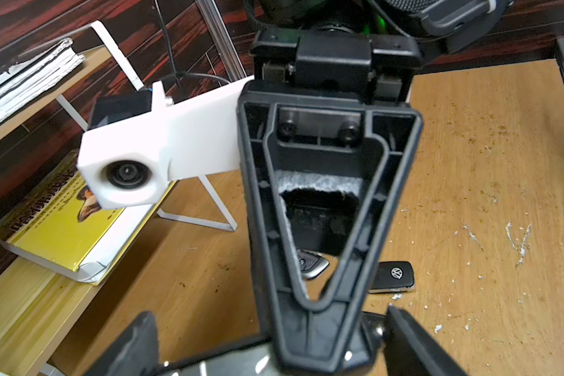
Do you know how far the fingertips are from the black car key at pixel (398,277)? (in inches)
12.7
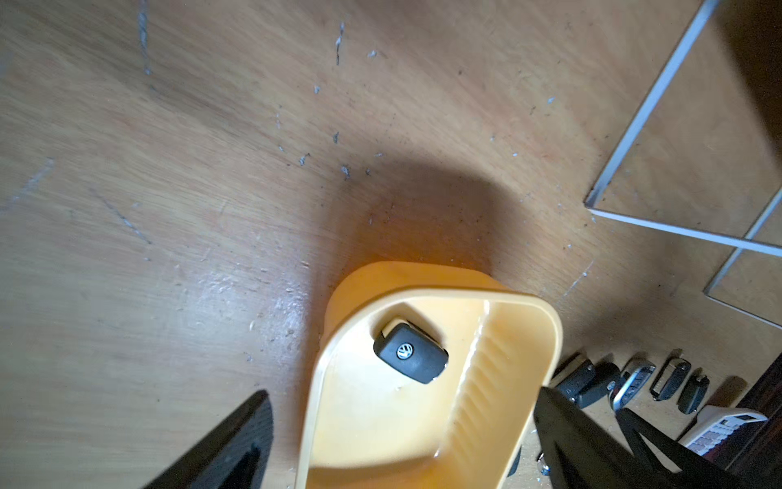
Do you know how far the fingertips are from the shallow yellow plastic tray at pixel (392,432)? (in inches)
8.1
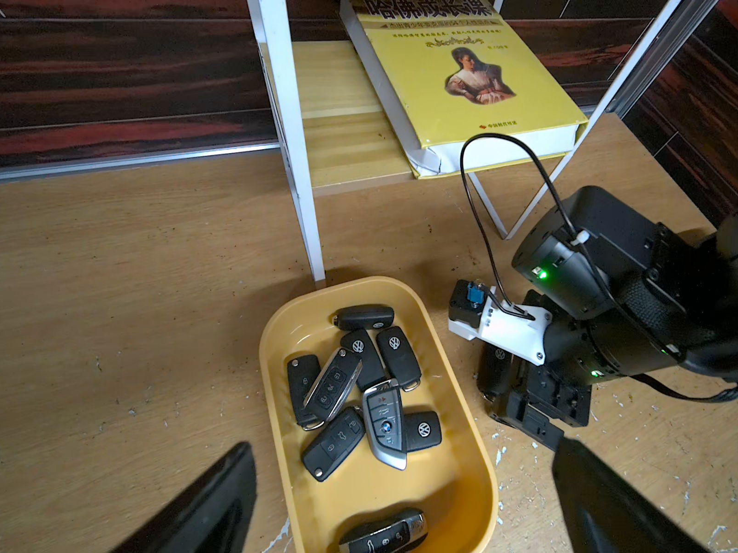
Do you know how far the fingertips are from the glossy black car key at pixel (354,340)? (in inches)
10.2
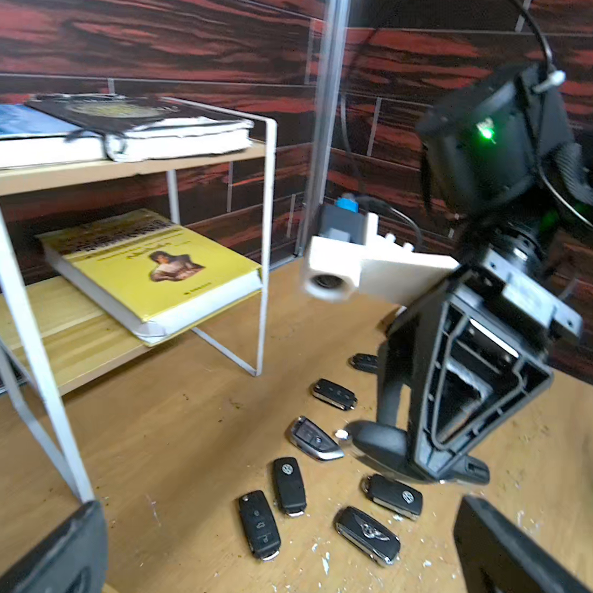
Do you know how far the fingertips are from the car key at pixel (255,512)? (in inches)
13.6
